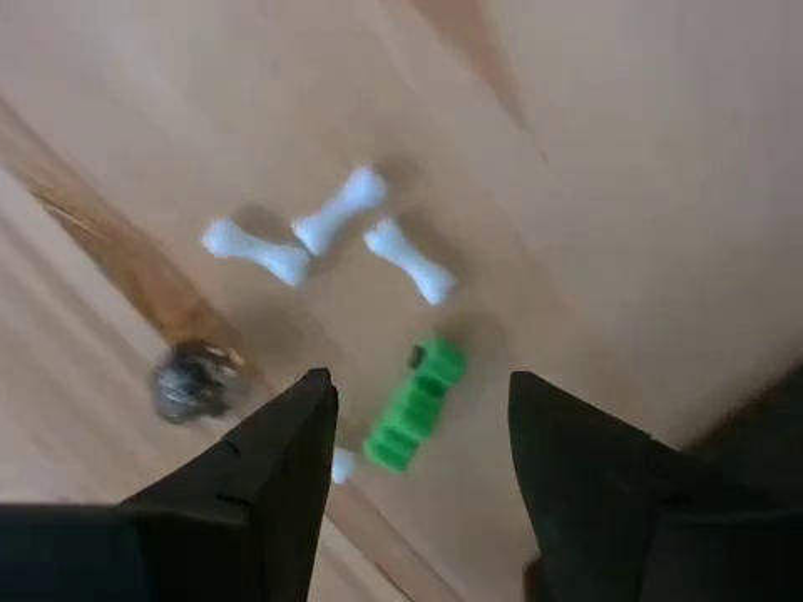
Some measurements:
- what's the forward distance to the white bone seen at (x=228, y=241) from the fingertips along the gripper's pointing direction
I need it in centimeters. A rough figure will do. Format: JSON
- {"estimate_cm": 4}
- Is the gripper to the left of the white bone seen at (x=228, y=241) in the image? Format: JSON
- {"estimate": false}
